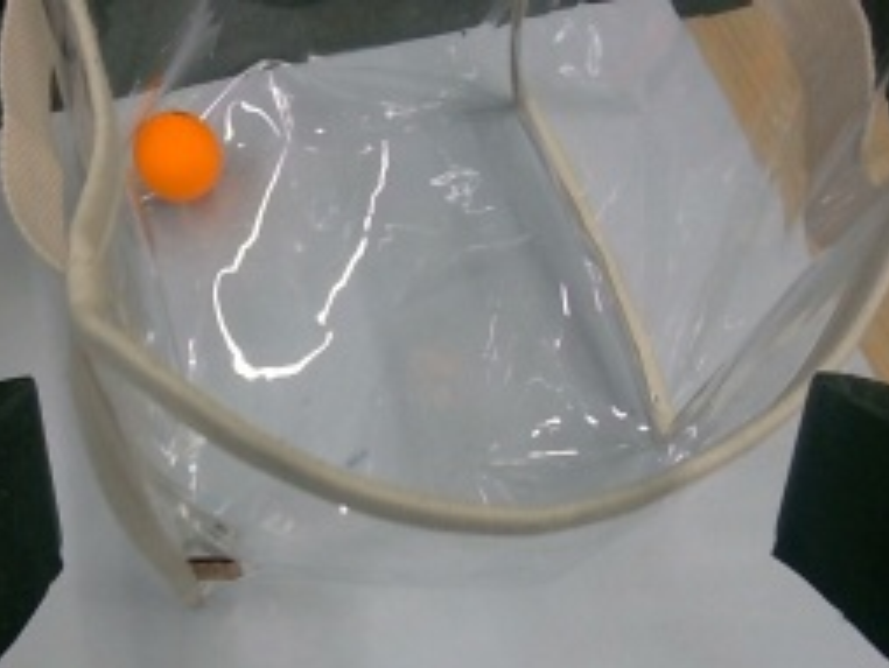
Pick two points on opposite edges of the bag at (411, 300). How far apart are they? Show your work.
Physical size ≈ 14.2 cm
Opposite edges: (71, 300), (876, 300)
Size in pixels = 876 - 71 = 805 px
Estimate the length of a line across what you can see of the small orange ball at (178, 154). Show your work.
Physical size ≈ 3.9 cm
Opposite edges: (178, 113), (178, 201)
Size in pixels = 201 - 113 = 88 px
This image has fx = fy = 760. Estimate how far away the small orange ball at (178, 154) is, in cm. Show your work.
Depth = focal length · physical size / size in pixels = 760 · 3.9 / 88 = 33.7 cm
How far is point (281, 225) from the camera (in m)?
0.38
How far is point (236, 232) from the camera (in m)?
0.38
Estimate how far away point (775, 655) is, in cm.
31.1
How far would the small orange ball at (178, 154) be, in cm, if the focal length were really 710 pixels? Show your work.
Depth = focal length · physical size / size in pixels = 710 · 3.9 / 88 = 31.5 cm
